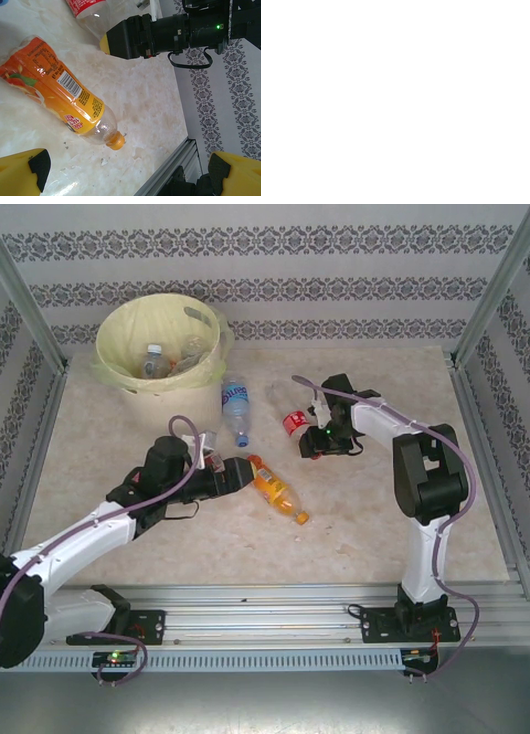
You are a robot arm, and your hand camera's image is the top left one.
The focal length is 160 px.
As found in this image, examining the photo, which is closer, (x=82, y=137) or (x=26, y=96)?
(x=26, y=96)

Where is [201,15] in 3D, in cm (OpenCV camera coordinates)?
(10.8, -12.2, 23.4)

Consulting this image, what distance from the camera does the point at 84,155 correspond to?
26.3cm

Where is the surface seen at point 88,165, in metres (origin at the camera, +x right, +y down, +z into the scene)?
(-0.066, 0.109, 0.266)

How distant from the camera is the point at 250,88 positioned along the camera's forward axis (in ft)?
1.90

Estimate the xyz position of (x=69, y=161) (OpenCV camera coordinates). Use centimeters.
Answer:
(-8.9, 9.3, 24.1)

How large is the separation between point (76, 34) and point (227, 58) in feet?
1.87

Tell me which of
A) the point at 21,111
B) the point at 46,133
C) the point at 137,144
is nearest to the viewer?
the point at 21,111

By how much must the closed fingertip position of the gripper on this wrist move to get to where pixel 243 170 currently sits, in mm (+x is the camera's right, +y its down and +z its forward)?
(49, -4, -25)

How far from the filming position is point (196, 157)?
2.291ft

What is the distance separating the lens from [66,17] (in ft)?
0.92

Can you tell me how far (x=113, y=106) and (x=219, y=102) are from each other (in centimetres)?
50.5

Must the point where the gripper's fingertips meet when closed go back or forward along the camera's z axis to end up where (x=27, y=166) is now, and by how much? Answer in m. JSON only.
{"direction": "back", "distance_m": 0.019}

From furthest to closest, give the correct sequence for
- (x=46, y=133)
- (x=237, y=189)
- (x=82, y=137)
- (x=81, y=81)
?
(x=81, y=81) > (x=82, y=137) > (x=46, y=133) > (x=237, y=189)

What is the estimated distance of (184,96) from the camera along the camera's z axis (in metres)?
0.72

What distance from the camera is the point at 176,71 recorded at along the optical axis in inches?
28.54

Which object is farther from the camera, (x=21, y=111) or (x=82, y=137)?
(x=82, y=137)

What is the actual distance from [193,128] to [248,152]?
0.21 m

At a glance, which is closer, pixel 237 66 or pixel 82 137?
pixel 82 137

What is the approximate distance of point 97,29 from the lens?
31.2cm

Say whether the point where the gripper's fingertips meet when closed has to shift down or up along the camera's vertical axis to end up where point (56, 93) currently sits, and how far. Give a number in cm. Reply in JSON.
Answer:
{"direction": "up", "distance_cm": 4.1}

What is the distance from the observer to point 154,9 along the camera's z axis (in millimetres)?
251

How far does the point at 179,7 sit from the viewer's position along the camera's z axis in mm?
682

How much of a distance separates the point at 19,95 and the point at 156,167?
0.36 m

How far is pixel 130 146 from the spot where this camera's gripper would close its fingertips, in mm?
276

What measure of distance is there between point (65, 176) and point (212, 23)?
30.8cm

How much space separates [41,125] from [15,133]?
0.03 m
